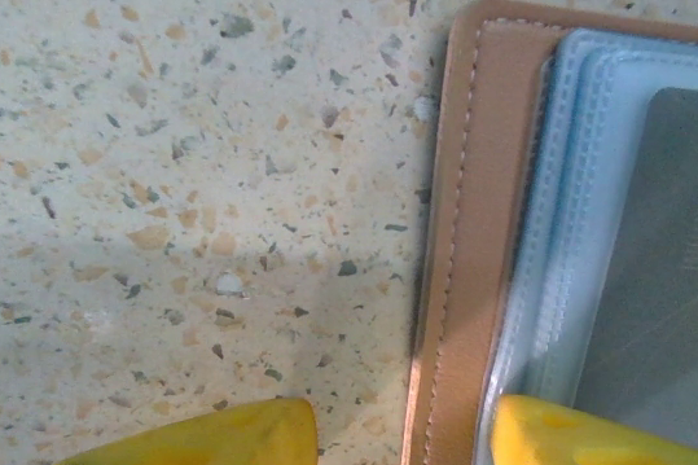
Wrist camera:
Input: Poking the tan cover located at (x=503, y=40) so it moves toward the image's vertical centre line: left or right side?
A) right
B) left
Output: A
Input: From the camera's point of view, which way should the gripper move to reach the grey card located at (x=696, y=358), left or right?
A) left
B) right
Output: B
